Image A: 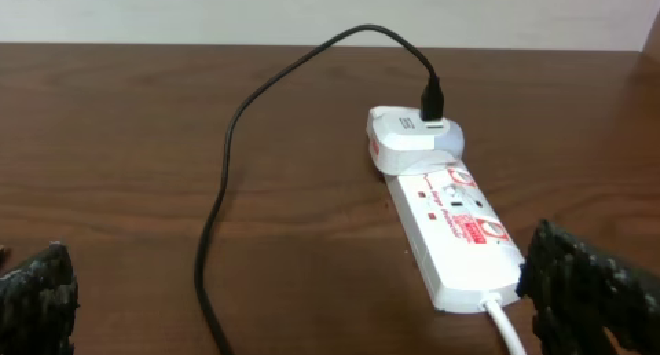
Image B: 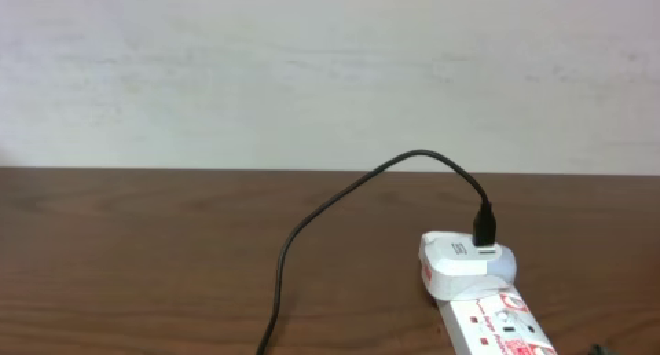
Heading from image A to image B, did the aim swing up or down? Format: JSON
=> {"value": "up"}
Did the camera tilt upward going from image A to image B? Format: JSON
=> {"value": "yes"}
